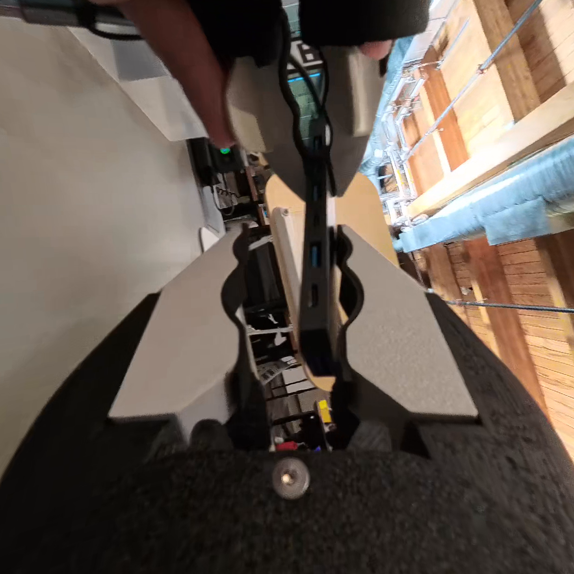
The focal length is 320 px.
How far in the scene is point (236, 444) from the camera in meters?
0.248

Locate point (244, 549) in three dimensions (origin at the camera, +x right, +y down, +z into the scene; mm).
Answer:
(-6, 34, 46)

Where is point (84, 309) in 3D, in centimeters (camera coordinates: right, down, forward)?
(-11.6, 1.1, 18.8)

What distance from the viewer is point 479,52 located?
327.6cm

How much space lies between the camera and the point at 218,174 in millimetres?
615

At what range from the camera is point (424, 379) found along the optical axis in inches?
2.76

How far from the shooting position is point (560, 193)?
195.1 centimetres

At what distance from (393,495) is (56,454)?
0.058m

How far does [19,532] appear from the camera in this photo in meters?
0.052

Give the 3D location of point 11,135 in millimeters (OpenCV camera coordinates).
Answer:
(-138, -78, 157)

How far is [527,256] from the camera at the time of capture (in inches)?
139.68

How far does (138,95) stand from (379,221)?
1.348 ft

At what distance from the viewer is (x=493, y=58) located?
2.783 meters

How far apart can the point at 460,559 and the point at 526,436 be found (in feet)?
0.091

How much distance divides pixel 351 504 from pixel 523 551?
0.023 m

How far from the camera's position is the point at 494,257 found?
13.169 feet
